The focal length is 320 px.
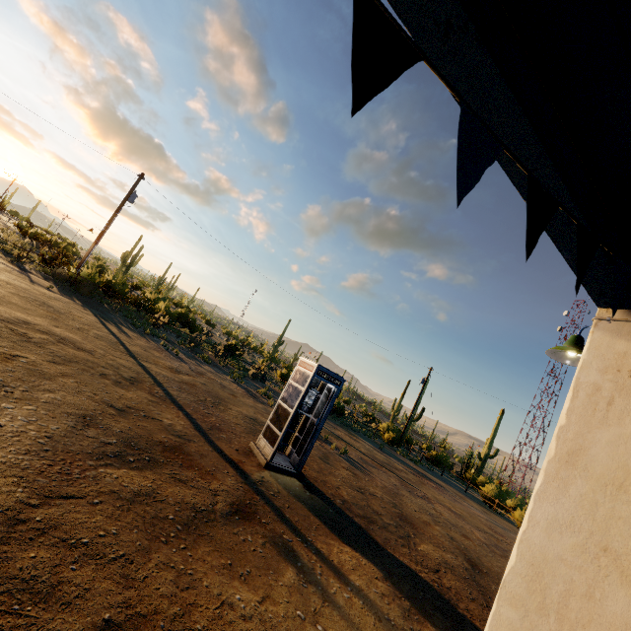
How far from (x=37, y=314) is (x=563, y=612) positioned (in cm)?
1281

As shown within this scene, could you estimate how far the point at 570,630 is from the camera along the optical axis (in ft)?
6.27

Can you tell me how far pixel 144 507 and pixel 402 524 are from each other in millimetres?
7438

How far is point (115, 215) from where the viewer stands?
20.0m

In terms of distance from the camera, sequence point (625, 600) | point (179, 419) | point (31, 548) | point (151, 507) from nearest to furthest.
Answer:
point (625, 600) < point (31, 548) < point (151, 507) < point (179, 419)

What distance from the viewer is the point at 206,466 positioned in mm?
5922

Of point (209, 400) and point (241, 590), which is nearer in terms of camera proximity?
point (241, 590)

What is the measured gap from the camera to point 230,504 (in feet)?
16.5

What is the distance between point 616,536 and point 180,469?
550cm

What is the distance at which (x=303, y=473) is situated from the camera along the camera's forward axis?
7.88 meters

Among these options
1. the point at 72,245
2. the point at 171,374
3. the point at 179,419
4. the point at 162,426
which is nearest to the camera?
the point at 162,426

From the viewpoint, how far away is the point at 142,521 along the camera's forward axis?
3.70 meters

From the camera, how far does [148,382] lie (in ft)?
29.6

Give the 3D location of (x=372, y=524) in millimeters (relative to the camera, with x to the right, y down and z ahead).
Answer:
(1343, 4939, 7473)

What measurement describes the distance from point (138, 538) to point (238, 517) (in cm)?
174

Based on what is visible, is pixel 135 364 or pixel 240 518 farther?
pixel 135 364

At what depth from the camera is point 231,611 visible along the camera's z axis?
3.09 m

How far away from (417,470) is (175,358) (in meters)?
18.6

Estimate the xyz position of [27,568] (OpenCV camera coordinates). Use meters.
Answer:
(-2.31, 2.02, 2.52)

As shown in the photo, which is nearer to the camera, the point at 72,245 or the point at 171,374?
the point at 171,374

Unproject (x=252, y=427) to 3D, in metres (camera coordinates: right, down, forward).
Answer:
(-2.05, 3.66, 10.32)

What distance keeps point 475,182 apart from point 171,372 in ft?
40.6

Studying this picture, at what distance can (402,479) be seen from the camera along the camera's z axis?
15.5m
